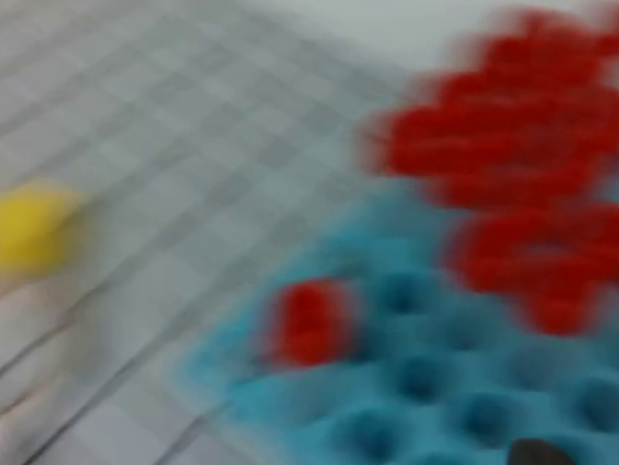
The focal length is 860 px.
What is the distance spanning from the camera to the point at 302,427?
34.3cm

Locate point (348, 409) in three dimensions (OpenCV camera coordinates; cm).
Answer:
(1.6, 7.2, 35.0)

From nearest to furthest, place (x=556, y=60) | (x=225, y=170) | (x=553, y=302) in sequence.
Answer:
(x=553, y=302)
(x=556, y=60)
(x=225, y=170)

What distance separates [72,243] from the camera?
18.71 inches

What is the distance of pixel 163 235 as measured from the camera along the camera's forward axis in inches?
18.88

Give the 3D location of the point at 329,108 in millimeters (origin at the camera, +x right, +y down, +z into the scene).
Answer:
(13, -79, 551)

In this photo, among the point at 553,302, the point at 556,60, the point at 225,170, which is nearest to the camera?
the point at 553,302

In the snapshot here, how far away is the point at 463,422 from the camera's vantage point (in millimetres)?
344

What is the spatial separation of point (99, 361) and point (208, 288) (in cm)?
6.7

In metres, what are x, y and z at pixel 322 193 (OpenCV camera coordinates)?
(0.007, -0.022, 0.499)

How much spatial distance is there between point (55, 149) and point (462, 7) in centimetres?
25.6

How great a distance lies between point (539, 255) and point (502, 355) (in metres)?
0.05

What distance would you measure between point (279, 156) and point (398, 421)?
220 mm

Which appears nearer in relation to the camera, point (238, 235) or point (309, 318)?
point (309, 318)

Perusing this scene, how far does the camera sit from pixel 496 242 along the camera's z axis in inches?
13.79

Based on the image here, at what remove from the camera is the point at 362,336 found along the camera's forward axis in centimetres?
37.5

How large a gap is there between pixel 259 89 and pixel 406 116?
0.18m

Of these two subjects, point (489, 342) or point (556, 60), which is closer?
point (489, 342)

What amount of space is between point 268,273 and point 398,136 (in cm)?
10.9

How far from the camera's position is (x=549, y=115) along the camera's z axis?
1.303ft

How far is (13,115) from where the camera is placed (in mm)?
550

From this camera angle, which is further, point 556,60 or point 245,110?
point 245,110

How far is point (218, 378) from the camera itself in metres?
0.36
